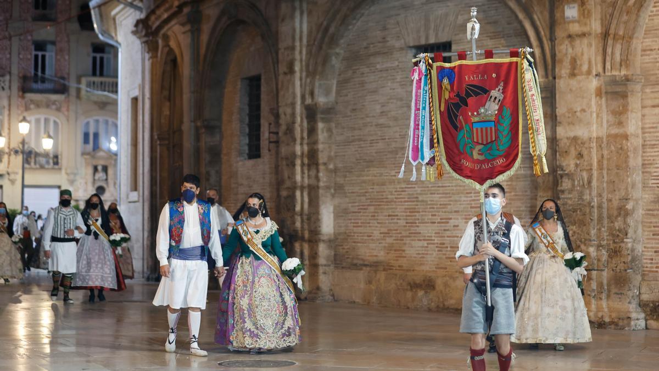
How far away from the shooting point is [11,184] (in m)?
41.7

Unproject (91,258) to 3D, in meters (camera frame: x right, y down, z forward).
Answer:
(-4.19, 1.29, 16.94)

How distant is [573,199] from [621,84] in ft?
5.64

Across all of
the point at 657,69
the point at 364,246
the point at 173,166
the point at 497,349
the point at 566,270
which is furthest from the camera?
the point at 173,166

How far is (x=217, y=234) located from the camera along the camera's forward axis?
10539 mm

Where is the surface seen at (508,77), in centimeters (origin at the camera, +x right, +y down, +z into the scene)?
(157, -94, 843)

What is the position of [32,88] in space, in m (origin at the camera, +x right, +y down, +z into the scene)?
(-13.26, -4.33, 42.88)

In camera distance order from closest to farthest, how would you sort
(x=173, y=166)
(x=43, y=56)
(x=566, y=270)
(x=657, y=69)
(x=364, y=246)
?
1. (x=566, y=270)
2. (x=657, y=69)
3. (x=364, y=246)
4. (x=173, y=166)
5. (x=43, y=56)

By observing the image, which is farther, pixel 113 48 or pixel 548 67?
pixel 113 48

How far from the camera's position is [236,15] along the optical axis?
20328 millimetres

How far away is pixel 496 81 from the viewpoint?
843 cm

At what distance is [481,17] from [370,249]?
4.53m

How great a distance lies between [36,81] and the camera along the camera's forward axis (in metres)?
43.0

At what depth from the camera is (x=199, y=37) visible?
22094 mm

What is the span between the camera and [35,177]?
43.4 metres

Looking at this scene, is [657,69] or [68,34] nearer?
[657,69]

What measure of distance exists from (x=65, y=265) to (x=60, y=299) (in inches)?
46.8

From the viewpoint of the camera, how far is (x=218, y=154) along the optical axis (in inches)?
862

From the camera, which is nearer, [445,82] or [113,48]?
[445,82]

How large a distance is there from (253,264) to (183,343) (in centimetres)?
157

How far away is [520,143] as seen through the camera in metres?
8.32

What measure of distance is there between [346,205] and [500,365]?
9730 mm

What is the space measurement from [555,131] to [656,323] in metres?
3.02
